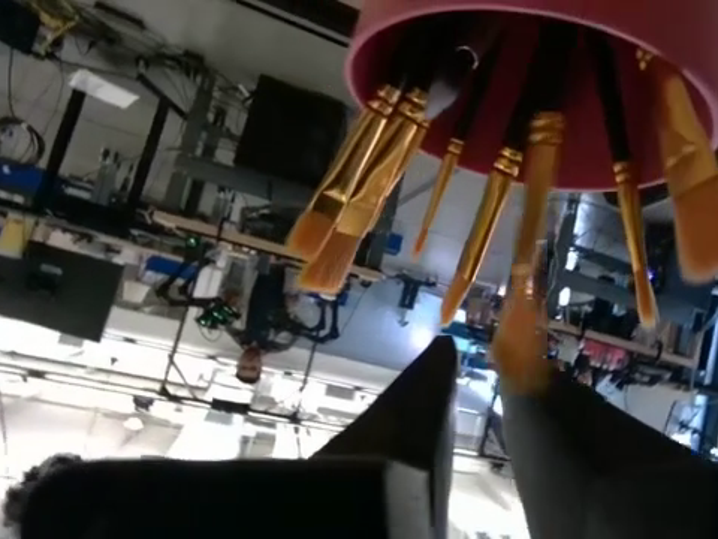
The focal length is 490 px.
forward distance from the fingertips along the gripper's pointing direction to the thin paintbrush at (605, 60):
0.023 m
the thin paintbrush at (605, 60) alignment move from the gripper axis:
right 0.029 m, up 0.064 m
